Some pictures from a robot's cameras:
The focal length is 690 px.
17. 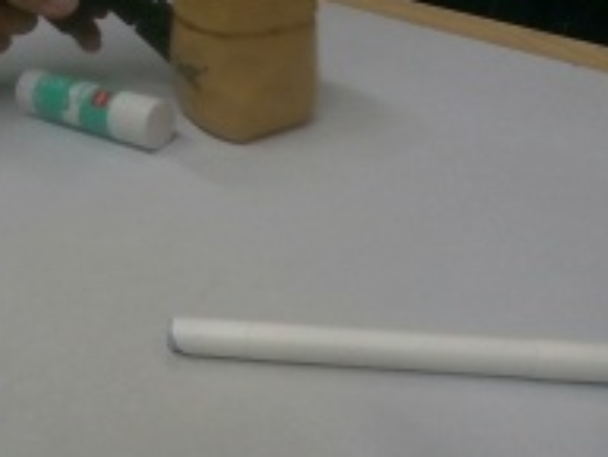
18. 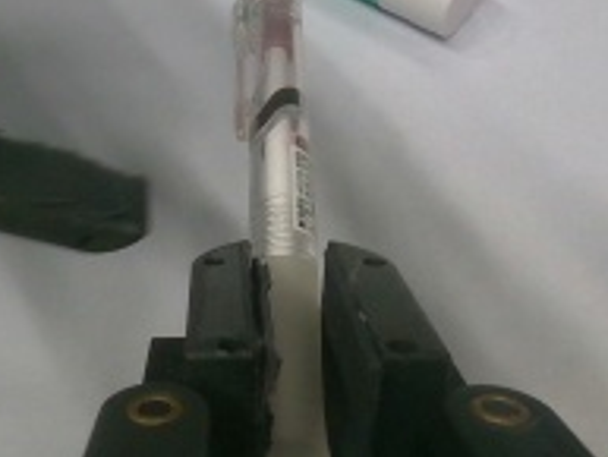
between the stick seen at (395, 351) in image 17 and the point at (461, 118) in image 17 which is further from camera point at (461, 118) in image 17
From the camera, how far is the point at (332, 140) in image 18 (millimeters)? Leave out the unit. 227
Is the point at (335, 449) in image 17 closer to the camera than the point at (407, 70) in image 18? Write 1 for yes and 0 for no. 1
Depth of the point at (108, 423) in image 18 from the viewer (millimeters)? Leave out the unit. 66
